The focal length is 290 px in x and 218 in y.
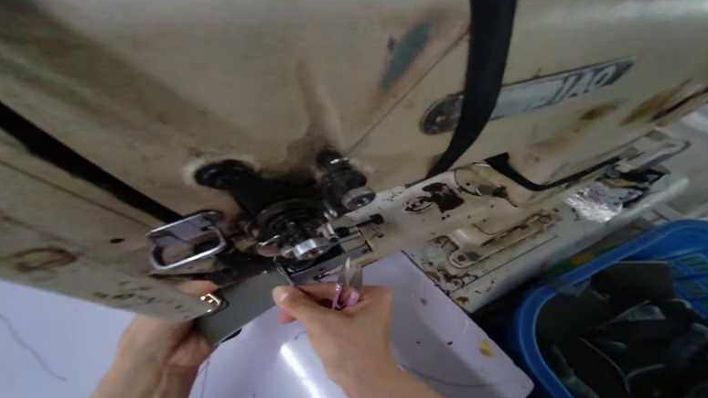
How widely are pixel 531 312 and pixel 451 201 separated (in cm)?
23.3

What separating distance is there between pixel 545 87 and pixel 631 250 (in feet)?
1.528

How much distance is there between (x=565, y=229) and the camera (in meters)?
0.433

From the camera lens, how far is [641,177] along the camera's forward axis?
1.579 feet

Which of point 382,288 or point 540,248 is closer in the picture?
point 382,288

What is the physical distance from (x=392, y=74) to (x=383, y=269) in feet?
1.185

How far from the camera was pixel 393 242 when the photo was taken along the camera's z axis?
295 millimetres

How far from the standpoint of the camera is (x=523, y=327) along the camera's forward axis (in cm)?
32.2

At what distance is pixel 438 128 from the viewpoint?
0.363ft

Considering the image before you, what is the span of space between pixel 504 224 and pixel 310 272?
26.1cm

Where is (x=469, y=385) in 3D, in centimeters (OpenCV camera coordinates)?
(13.4, 28.9, 29.6)

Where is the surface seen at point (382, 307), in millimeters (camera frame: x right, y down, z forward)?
(23, 115, 219)

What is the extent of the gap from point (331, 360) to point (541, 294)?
317 mm

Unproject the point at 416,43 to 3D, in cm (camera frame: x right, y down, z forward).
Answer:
(1.7, -5.5, 7.9)

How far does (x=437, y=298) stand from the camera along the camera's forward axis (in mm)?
364

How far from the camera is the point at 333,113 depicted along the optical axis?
0.288 feet

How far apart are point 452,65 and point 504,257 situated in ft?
1.360

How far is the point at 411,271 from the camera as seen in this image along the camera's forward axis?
393 millimetres

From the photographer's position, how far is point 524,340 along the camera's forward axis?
0.314 metres
